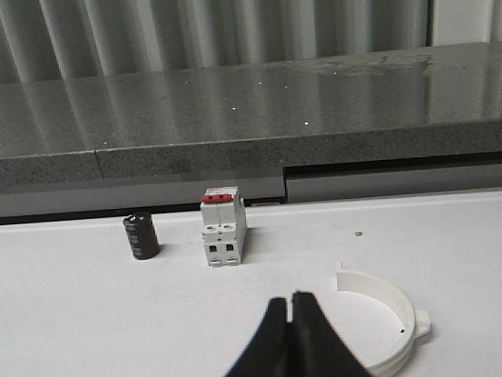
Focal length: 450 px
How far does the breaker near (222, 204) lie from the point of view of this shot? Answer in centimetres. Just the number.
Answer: 46.3
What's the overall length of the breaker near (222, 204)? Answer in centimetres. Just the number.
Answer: 8.2
